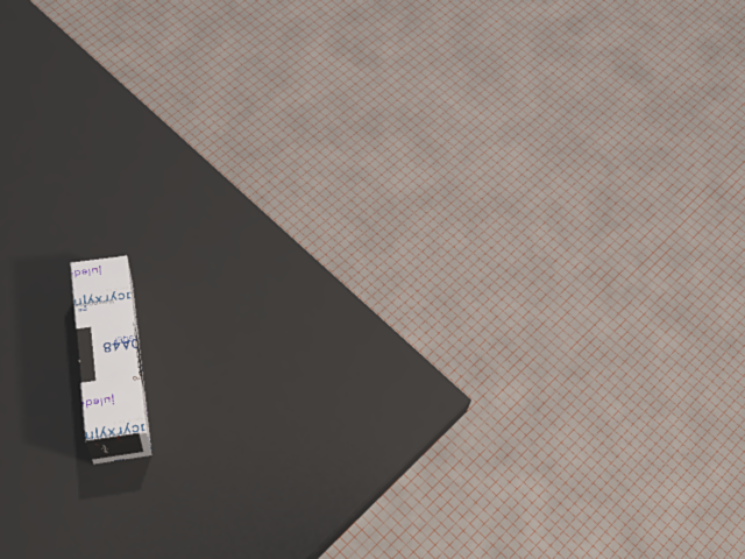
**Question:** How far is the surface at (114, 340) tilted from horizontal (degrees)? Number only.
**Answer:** 0

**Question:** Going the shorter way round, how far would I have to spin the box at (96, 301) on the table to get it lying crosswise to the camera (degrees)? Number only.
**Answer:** 79

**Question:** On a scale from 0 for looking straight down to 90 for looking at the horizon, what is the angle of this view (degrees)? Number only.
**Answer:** 29

